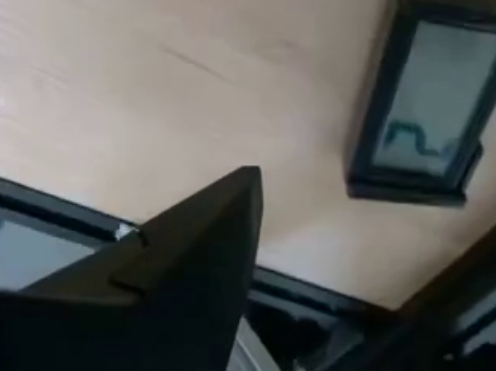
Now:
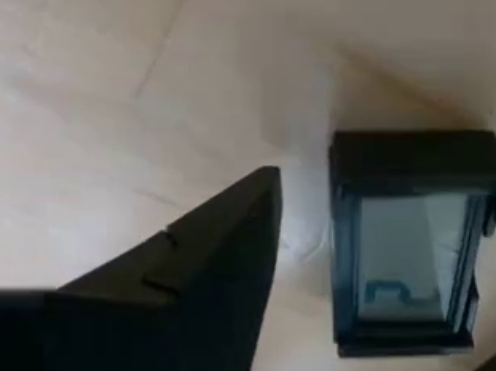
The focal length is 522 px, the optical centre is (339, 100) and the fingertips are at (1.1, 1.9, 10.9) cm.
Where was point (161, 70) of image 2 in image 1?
out of view
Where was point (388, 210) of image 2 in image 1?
[436, 46]
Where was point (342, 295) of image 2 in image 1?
[365, 135]
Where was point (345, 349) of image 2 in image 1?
[354, 189]
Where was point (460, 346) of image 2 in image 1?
[453, 198]
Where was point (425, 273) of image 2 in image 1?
[444, 122]
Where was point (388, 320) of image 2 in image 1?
[399, 167]
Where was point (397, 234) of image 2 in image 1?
[434, 75]
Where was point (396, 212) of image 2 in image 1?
[442, 49]
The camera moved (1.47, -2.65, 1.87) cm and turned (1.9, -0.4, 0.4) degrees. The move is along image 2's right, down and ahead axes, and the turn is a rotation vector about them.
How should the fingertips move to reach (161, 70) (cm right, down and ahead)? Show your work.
In image 1: out of view, so can't triangulate
Depth ≈ 9.9 cm
Right of the camera = (x - centre x) · depth / focal length = (161 - 339) · 9.9 / 522 = -3.4 cm
Down from the camera = (y - centre y) · depth / focal length = (70 - 100) · 9.9 / 522 = -0.6 cm
Offset = (right, down, depth) - fingertips = (-3.4, -0.6, 9.9) - (1.1, 1.9, 10.9) = (-4.5, -2.5, -1.0) cm
Between the fingers? no
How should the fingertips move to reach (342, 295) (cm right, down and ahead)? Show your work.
In image 1: (365, 135)
Lens distortion: small
With the camera's turn undone = (365, 135) rotated by (-1.9, 0.4, -0.4) degrees = (369, 152)
Shift in y = 152 - 295 = -143 px
Pixels from centre = 152 - 100 = 52 px
Depth = (focal length · move down - pixels from centre · move ahead) / shift = (522 · (-2.65) - 52 · 1.87) / (-143) = (-1383.3 - 97.24) / (-143) = -1480.54 / (-143) = 10.4 cm
Right of the camera = (x - centre x) · depth / focal length = (342 - 339) · 10.4 / 522 = 0.1 cm
Down from the camera = (y - centre y) · depth / focal length = (295 - 100) · 10.4 / 522 = 3.9 cm
Offset = (right, down, depth) - fingertips = (0.1, 3.9, 10.4) - (1.1, 1.9, 10.9) = (-1.0, 2.0, -0.5) cm
Between the fingers? maybe
